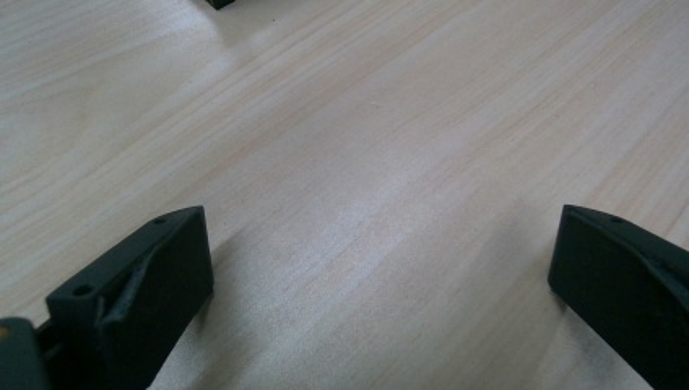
Find the depth of point (x=541, y=342). Tell me briefly. -> About 4.5 inches.
Find the depth of point (x=303, y=31). Tell me briefly. -> About 7.4 inches.
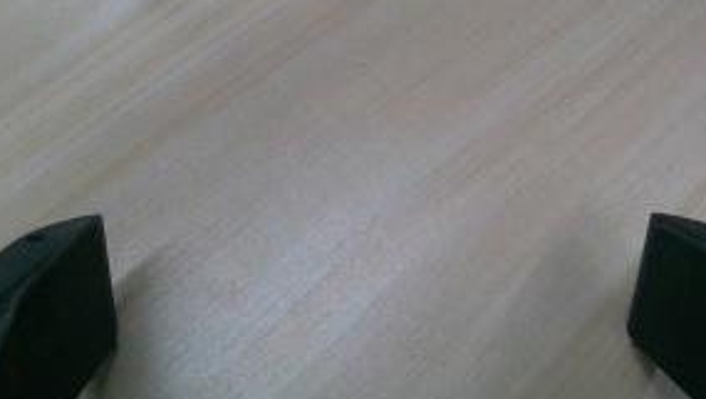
Find the depth of point (x=194, y=340). Tell me briefly. -> About 4.9 inches.
Find the depth of point (x=677, y=368). Tell me briefly. -> About 3.5 inches.
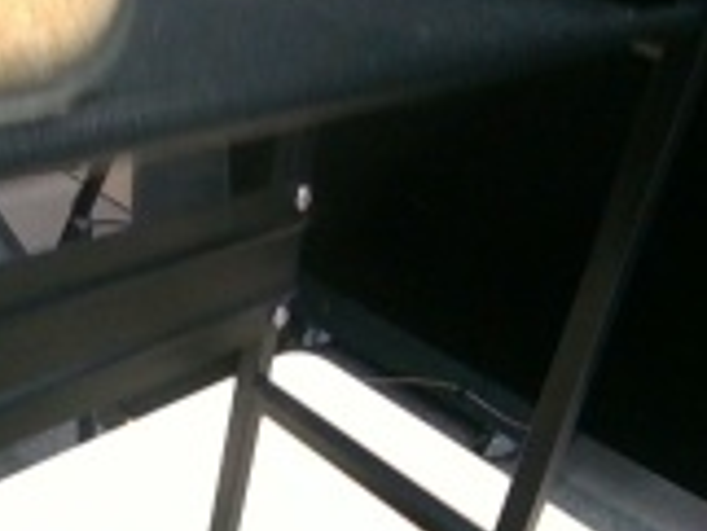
Find the depth of point (x=674, y=98). Tell me briefly. -> About 8.4 inches.
Find the depth of point (x=274, y=278). Tell me briefly. -> About 11.3 inches.
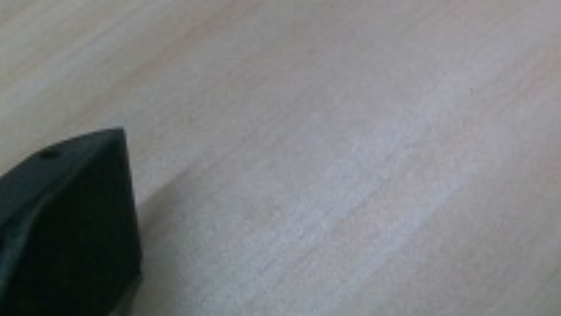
Find the depth of point (x=279, y=309). Tell me briefly. -> About 4.9 inches.
Find the depth of point (x=248, y=78). Tell me briefly. -> About 5.6 inches.
